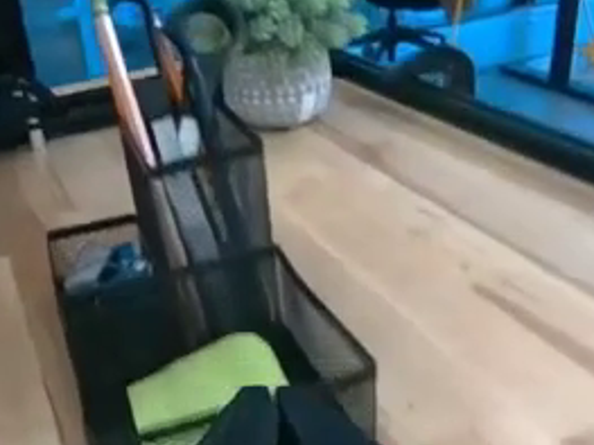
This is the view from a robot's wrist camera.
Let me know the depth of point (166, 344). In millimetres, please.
About 331 millimetres.
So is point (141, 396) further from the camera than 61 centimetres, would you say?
no
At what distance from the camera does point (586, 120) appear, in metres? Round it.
The depth is 3.03 metres.
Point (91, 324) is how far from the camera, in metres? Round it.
0.32 metres or so.
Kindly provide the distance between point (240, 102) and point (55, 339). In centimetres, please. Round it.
Around 31 centimetres, point to point.
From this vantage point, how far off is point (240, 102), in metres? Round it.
Close to 0.62 metres.
